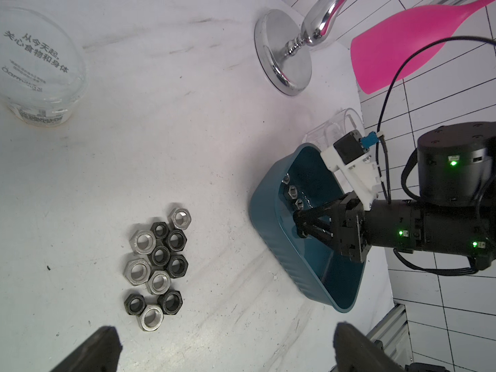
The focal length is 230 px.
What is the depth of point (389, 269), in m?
0.679
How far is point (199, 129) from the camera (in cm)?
31.4
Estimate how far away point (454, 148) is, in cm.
19.8
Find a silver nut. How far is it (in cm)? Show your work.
Pixel: (144, 246)
Endpoints: (130, 242), (155, 242)
Span in the image = 155 - 130 = 25 px
Real span: about 2.6 cm
Depth = focal length * real span / span in the image = 230 * 2.6 / 25 = 23.9 cm
